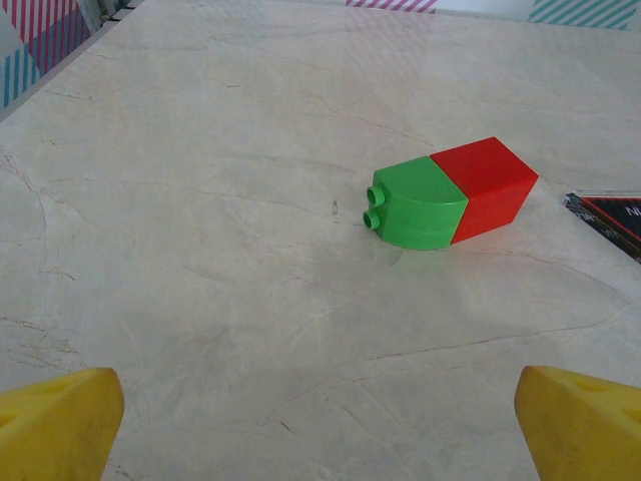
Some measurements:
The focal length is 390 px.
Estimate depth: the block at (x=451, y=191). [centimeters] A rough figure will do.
17 cm.

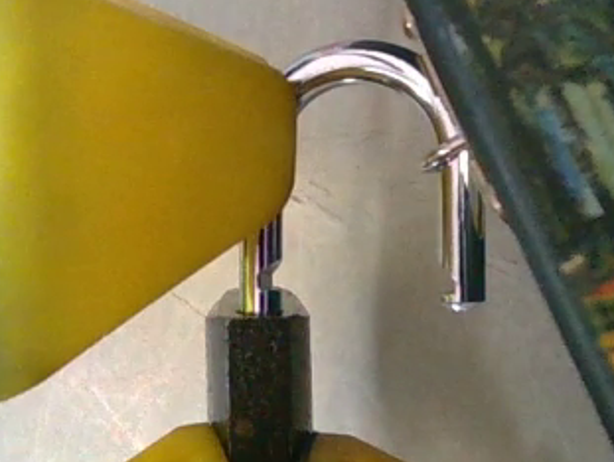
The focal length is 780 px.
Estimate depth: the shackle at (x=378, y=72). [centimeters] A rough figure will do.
8 cm.

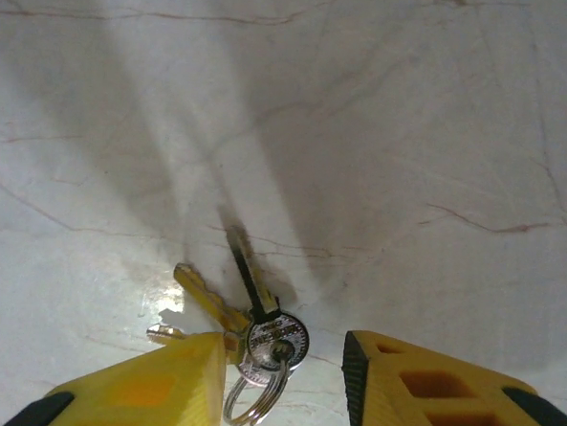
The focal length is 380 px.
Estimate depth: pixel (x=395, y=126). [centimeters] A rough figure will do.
9 cm.

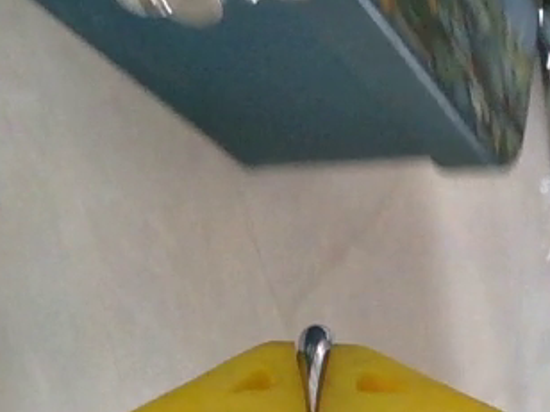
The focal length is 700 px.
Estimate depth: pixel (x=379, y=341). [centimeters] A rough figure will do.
25 cm.

